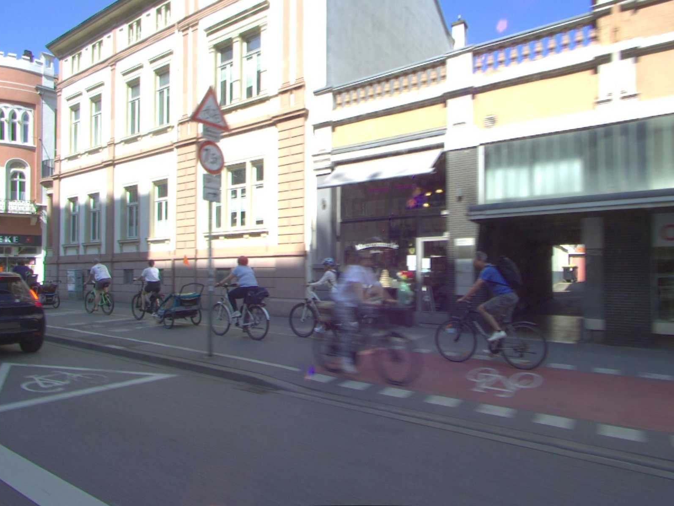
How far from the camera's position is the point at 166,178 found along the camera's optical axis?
16569 mm

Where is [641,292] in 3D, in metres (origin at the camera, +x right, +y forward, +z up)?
(5.73, 7.48, -0.72)

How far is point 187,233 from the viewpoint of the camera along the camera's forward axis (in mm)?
15533

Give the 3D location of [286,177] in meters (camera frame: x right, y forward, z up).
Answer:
(-1.55, 12.86, 2.24)

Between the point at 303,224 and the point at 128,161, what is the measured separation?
33.5 feet

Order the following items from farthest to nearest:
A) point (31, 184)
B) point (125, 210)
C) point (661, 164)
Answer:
point (31, 184), point (125, 210), point (661, 164)

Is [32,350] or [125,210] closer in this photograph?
[32,350]

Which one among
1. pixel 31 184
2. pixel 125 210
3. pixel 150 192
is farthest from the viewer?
pixel 31 184

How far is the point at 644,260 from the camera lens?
7.47 metres

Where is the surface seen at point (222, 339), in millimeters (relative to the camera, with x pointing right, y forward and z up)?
(-2432, 8925, -1772)

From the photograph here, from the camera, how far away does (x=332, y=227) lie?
11.8m

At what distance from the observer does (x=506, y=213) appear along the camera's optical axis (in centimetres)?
804

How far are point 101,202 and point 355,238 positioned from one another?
41.5ft

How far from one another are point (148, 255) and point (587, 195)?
15471 millimetres

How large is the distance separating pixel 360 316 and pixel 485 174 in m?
5.13

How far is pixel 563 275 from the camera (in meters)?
31.8

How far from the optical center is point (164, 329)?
1039 centimetres

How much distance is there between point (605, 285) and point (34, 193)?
35.7 metres

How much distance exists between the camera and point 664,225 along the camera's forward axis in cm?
738

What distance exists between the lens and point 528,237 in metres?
14.0

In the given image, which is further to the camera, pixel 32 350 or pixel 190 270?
pixel 190 270

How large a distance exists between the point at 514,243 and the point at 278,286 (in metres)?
7.35

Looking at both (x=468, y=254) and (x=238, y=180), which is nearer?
(x=468, y=254)
